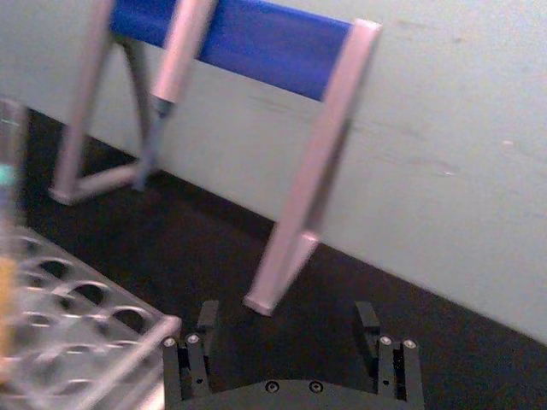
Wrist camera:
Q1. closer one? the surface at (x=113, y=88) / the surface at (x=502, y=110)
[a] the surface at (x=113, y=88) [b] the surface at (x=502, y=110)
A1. b

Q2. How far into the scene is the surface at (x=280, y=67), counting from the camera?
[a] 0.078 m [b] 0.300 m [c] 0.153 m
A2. b

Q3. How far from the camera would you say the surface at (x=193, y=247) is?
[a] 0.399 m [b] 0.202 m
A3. a

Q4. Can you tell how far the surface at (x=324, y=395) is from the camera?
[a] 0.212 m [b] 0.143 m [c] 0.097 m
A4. c

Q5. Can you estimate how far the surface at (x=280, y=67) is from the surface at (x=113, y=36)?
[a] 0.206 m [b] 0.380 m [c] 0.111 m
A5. a

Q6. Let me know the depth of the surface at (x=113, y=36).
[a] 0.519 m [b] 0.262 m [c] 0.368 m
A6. c

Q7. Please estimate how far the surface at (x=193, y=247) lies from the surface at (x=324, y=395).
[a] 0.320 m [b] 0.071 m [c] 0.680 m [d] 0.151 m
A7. a

